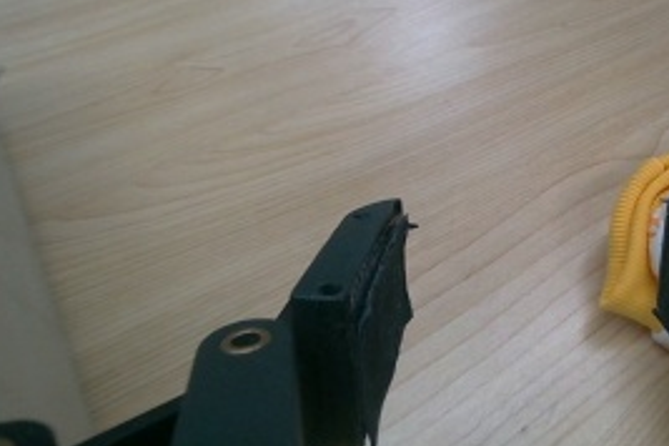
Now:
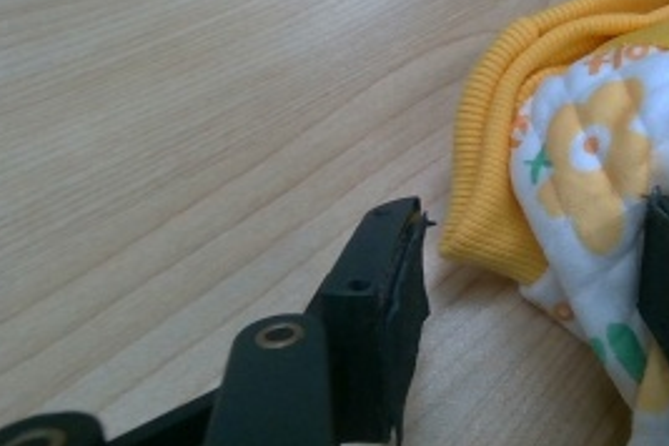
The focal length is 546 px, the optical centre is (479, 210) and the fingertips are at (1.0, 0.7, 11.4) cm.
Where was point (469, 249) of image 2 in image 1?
[621, 305]
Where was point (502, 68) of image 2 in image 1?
[641, 190]
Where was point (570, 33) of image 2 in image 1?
out of view
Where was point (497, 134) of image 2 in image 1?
[639, 230]
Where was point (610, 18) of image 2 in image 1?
out of view
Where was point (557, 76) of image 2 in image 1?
out of view
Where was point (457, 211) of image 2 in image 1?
[613, 280]
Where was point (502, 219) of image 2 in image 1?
[642, 284]
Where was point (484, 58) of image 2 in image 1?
[631, 184]
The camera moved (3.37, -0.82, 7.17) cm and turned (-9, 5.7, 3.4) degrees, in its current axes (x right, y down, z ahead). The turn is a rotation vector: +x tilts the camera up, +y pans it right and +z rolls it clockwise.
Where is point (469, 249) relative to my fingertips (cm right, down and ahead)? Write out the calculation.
Match in image 1: (621, 305)
Lens distortion: small
Corrected for the turn = (621, 305) rotated by (9, -5.7, -3.4) degrees = (565, 211)
Disparity in x = 565 - 469 = 96 px
Pixels from centre = 565 - 479 = 86 px
Depth = (focal length * move right - pixels from centre * move ahead) / disparity = (546 * 3.37 - 86 * 7.17) / 96 = (1840.02 - 616.62) / 96 = 1223.4 / 96 = 12.7 cm
Right of the camera = (x - centre x) * depth / focal length = (469 - 479) * 12.7 / 546 = -0.2 cm
Down from the camera = (y - centre y) * depth / focal length = (249 - 210) * 12.7 / 546 = 0.9 cm
Offset = (right, down, depth) - fingertips = (-0.2, 0.9, 12.7) - (1.0, 0.7, 11.4) = (-1.2, 0.2, 1.3) cm
Between the fingers? maybe
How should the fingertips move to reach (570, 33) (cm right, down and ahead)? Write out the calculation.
Match in image 1: out of view, so can't triangulate
Estimated depth ≈ 12.7 cm
Right of the camera = (x - centre x) * depth / focal length = (570 - 479) * 12.7 / 546 = 2.1 cm
Down from the camera = (y - centre y) * depth / focal length = (33 - 210) * 12.7 / 546 = -4.1 cm
Offset = (right, down, depth) - fingertips = (2.1, -4.1, 12.7) - (1.0, 0.7, 11.4) = (1.1, -4.8, 1.3) cm
Between the fingers? no
